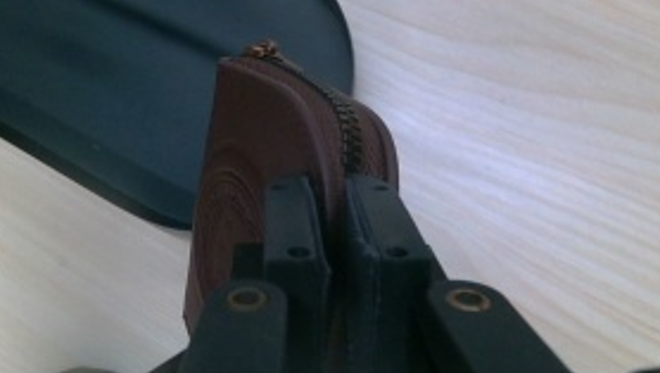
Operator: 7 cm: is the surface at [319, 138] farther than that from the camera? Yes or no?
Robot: yes
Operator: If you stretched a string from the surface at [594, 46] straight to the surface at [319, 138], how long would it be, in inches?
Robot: 7.5 in
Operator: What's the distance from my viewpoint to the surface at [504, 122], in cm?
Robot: 26.4 cm
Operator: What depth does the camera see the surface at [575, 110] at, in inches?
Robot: 10.3 in
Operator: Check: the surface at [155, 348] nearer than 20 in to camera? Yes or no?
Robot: yes
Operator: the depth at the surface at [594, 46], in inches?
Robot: 10.3 in
